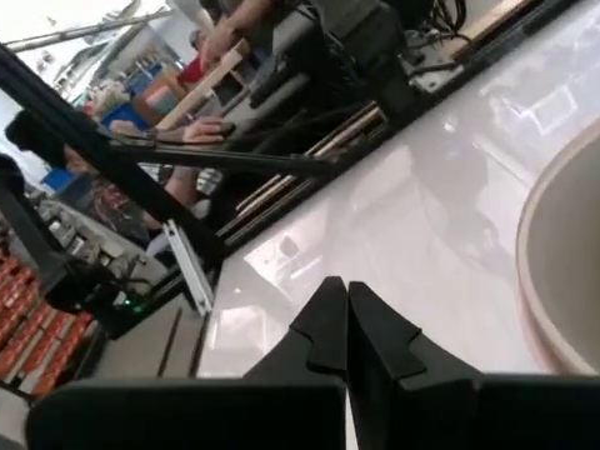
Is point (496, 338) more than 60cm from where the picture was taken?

No.

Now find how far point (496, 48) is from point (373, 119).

They're about 17cm apart.

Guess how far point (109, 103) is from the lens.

About 181cm.

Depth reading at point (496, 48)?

It's about 46cm away.

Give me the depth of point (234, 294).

51cm, roughly.

